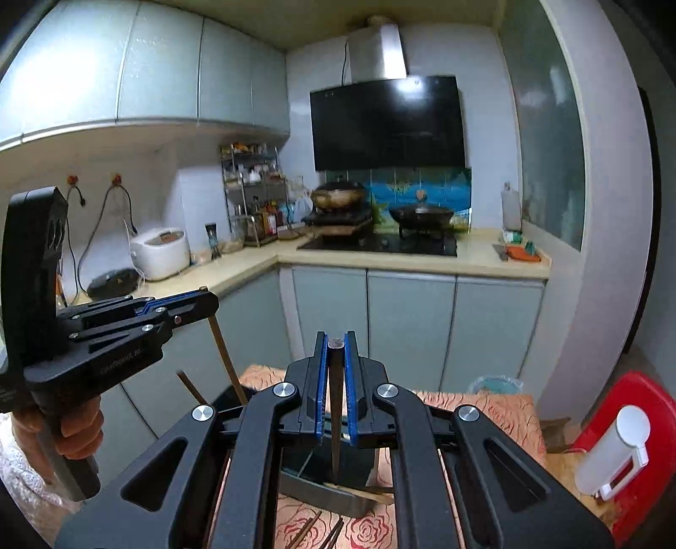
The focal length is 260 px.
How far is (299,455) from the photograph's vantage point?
0.873 ft

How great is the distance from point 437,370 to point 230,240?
1267mm

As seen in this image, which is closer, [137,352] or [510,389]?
[137,352]

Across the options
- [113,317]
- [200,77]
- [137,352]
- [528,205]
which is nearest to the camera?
[137,352]

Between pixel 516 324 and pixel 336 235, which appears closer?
pixel 516 324

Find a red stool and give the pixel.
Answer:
(642, 392)

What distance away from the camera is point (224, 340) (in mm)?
943

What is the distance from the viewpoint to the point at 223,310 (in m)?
0.933

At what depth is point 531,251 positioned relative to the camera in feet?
2.781

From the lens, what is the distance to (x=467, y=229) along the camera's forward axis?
52.45 inches

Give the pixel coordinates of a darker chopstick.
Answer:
[336,422]

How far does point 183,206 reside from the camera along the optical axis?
109.5 cm

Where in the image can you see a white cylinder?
(612, 451)

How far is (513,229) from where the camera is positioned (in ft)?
3.686

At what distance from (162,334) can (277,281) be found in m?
1.166

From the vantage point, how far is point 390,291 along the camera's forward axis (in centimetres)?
105.4

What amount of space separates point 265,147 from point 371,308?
1.180 m

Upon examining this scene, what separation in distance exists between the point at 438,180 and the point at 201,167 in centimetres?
129.5

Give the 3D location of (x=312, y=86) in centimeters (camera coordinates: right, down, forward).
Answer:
(-15.2, -124.5, 136.4)

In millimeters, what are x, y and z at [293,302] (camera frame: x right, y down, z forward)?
(-213, 127, 1289)

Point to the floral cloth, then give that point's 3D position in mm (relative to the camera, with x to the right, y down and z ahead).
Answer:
(511,422), at (328, 272, 347)
